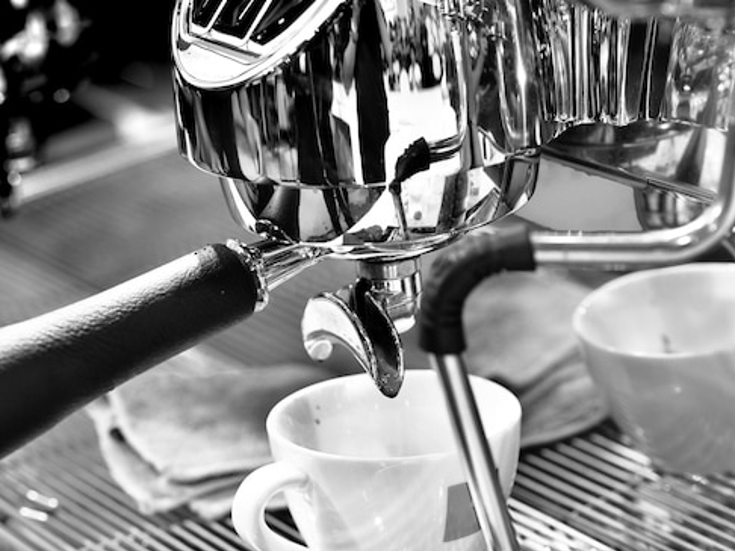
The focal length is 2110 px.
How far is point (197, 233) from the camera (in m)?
1.085
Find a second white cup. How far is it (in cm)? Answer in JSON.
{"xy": [697, 361], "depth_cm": 78.9}
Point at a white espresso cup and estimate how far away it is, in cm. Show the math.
Pixel: (377, 486)
Edges: (232, 513), (516, 456)
Size in pixels = √((516 − 232)² + (513 − 456)²) = 290 px
True size ≈ 10.1 cm
Distance = focal length × true size / size in pixels = 2110 × 10.1 / 290 = 73.5 cm
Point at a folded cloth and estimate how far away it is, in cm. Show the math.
Pixel: (232, 406)
Edges: (105, 451), (576, 342)
Size in pixels = √((576 − 105)² + (451 − 342)²) = 483 px
True size ≈ 20.3 cm
Distance = focal length × true size / size in pixels = 2110 × 20.3 / 483 = 88.7 cm
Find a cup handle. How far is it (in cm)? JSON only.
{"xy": [257, 524], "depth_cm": 73.0}
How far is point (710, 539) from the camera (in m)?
0.771
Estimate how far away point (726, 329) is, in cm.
85.4
